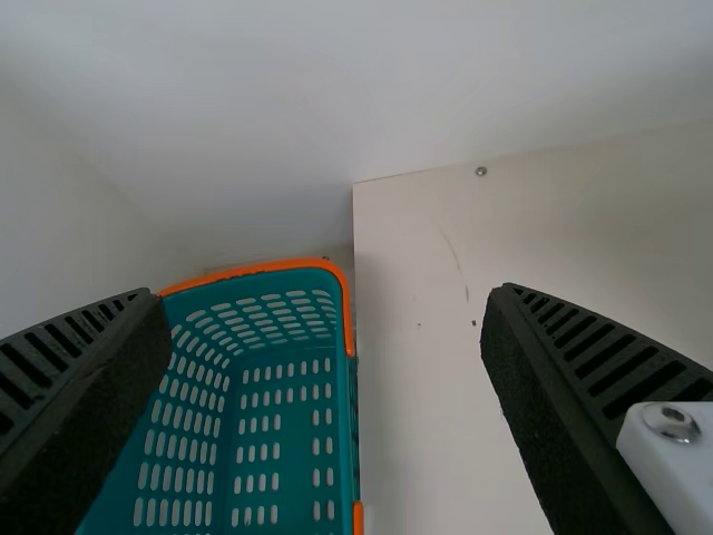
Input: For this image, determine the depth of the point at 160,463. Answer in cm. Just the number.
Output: 48.3
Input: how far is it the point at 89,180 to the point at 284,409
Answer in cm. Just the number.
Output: 39.5
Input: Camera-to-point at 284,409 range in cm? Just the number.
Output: 60.1
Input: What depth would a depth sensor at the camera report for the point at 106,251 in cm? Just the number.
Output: 56.5
